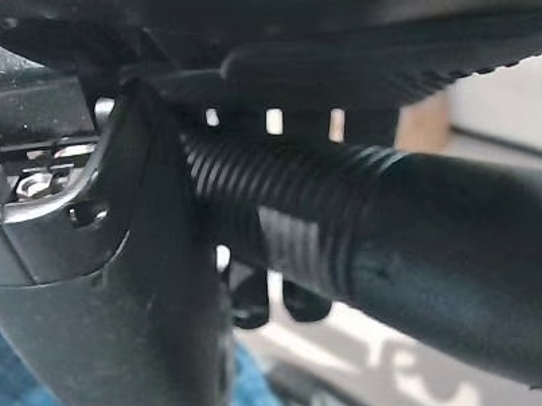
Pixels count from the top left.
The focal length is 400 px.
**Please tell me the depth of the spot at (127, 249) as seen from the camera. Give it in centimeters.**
I'd estimate 6.4 cm.

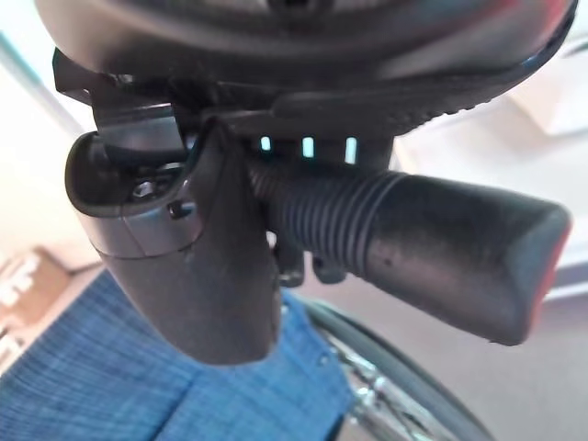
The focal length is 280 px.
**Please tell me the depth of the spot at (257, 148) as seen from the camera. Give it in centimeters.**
I'd estimate 8.6 cm.

